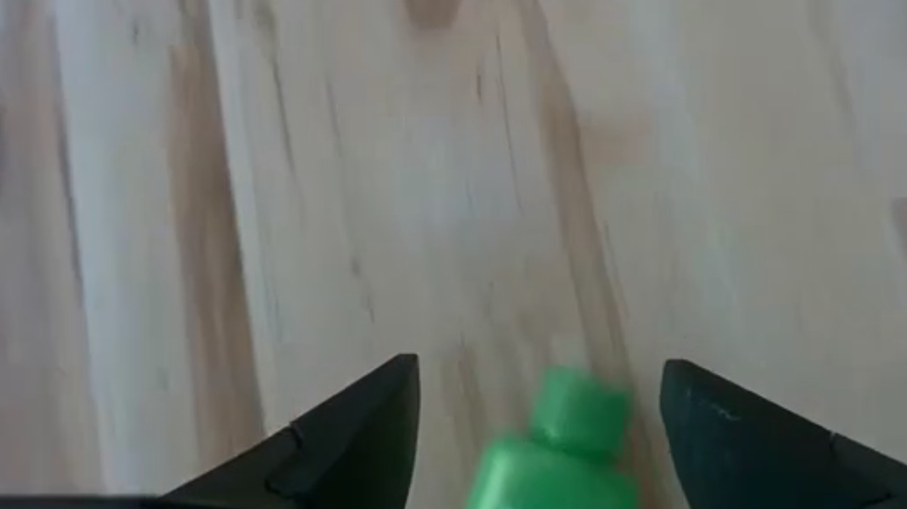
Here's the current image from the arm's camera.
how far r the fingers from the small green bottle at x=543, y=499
3.3 cm

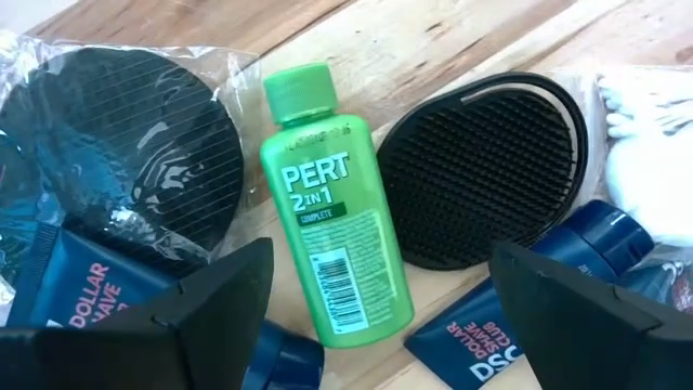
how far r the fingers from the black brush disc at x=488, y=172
6.7 cm

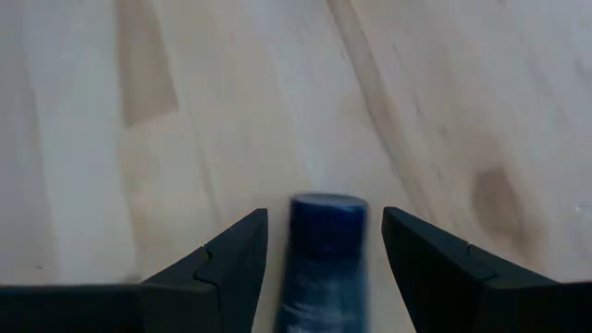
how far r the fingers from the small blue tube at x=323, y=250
1.2 cm

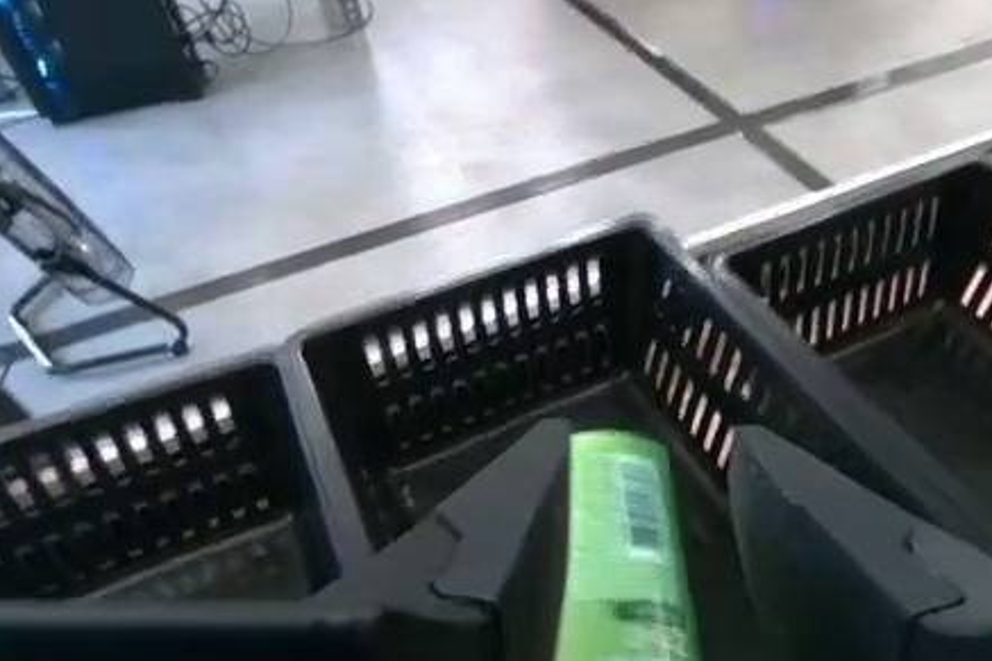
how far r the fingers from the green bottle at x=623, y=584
7.1 cm

